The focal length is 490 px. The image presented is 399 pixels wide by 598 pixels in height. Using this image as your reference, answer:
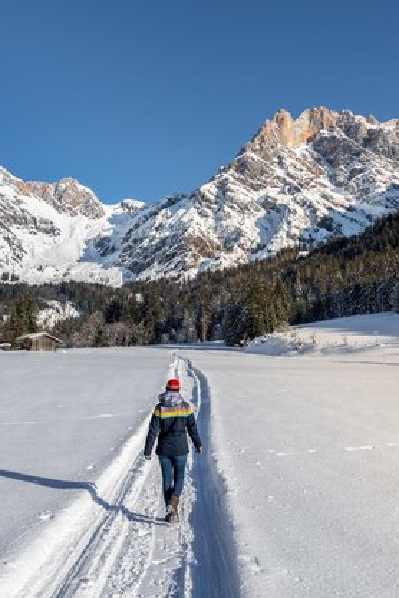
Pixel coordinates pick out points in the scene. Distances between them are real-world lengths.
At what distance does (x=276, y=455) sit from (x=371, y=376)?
786 inches

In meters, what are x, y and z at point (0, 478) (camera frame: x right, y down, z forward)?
(-3.25, 2.93, 8.39)

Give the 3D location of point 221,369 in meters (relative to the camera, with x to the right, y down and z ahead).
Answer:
(1.59, 4.96, 35.25)

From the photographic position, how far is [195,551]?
5985 millimetres

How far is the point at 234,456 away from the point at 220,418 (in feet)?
15.5

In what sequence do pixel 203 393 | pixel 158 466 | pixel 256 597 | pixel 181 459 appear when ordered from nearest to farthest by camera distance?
pixel 256 597, pixel 181 459, pixel 158 466, pixel 203 393

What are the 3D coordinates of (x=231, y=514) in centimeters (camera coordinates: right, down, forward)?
(43, 281, 671)

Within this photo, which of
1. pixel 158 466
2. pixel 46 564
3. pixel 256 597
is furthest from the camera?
pixel 158 466

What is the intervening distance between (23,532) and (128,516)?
155 centimetres

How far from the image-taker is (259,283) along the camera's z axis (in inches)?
3088

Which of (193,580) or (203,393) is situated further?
(203,393)

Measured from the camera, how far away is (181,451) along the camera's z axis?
7407 millimetres

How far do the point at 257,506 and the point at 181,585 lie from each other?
2.10 m

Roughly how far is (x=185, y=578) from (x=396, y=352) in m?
51.1

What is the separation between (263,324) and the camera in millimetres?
78627

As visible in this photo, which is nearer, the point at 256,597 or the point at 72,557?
the point at 256,597

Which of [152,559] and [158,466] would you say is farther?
[158,466]

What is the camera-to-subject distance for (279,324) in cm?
7998

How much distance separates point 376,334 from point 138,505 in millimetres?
71294

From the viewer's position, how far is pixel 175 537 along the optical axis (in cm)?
646

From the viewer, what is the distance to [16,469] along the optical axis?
8.98 m

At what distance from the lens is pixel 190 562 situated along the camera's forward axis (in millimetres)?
5673

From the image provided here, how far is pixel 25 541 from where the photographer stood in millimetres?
5774
